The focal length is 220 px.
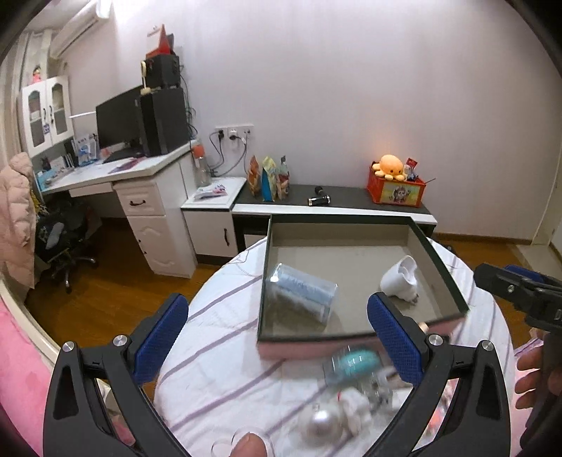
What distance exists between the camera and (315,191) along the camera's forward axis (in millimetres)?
1255

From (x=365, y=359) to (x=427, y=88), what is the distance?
1.510 metres

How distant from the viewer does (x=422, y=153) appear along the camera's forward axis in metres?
1.140

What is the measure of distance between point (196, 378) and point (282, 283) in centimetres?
16.1

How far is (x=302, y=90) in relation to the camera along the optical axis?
105.2 centimetres

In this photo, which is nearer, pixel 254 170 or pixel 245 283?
pixel 245 283

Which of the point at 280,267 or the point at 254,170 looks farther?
the point at 254,170

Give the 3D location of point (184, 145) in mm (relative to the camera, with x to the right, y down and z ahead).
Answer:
(-544, -512, 1135)

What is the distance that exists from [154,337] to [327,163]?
1.359 meters

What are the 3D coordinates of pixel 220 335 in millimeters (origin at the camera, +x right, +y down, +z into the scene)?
(-73, 137, 255)

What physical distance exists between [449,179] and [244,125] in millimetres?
1501

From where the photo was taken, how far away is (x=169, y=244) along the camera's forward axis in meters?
1.113

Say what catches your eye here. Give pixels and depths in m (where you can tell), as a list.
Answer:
- red box (393, 185): 1.086 m
- pearl ball (321, 422)
- low dark-topped cabinet (337, 196): 1.238 m
- white desk (116, 176): 0.873 m
- shallow grey tray (438, 266): 0.274 m
- clear blue cylinder (301, 291)

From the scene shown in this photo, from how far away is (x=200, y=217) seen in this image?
1159 millimetres

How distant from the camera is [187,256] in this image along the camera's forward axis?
1246 mm

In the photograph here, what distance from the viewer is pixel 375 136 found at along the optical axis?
1.145 metres

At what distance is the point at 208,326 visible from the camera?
0.267m

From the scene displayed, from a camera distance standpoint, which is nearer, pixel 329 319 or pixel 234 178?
pixel 329 319
